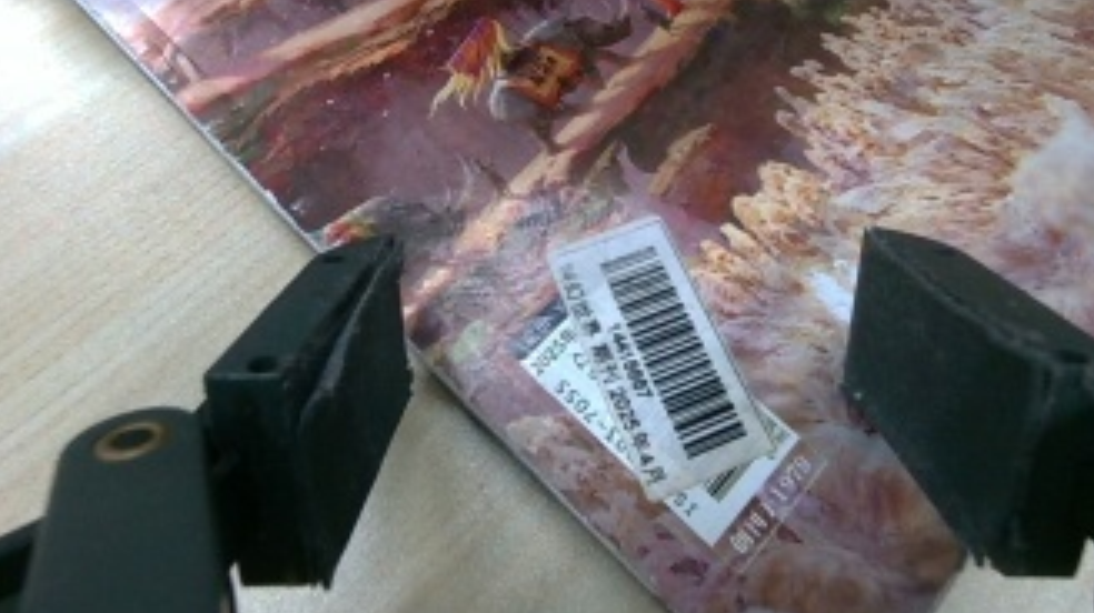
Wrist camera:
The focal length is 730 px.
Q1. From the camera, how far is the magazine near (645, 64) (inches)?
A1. Approx. 5.2 inches

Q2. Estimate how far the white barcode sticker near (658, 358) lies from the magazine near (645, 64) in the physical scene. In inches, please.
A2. Approx. 2.2 inches

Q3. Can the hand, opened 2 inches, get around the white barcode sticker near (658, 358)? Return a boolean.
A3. True

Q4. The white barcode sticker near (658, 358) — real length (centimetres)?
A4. Approx. 3.9 centimetres

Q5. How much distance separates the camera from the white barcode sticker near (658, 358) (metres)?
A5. Approx. 0.108 metres

